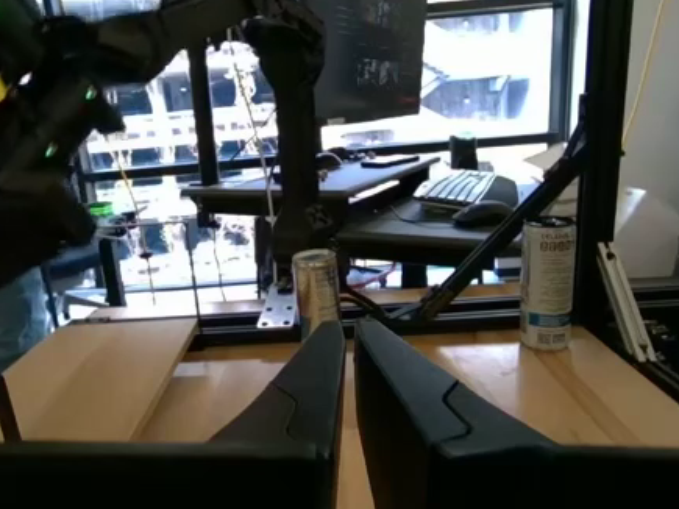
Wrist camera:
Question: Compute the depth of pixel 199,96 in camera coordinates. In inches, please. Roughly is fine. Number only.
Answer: 46

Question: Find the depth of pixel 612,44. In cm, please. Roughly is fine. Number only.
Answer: 58

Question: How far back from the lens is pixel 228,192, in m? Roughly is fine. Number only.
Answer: 1.13

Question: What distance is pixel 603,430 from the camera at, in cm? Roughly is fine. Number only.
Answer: 48

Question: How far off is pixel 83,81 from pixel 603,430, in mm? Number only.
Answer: 532

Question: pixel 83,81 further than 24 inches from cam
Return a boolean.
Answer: false

